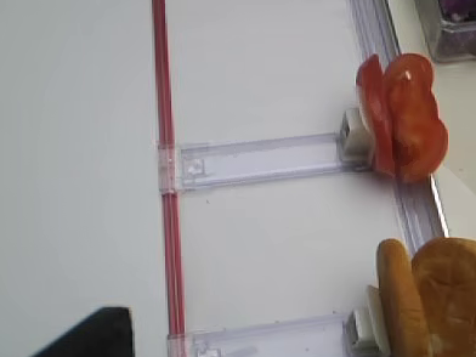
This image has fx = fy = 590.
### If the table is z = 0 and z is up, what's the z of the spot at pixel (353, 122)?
Its height is 0.043 metres.

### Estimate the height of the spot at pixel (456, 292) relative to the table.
It's 0.059 metres up.

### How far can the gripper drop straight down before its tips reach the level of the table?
The tips are 0.268 metres up.

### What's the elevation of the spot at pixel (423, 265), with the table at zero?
It's 0.039 metres up.

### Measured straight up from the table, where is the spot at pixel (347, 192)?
It's 0.000 metres up.

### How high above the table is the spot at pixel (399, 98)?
It's 0.042 metres up.

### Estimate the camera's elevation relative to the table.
The camera is at 0.390 metres.

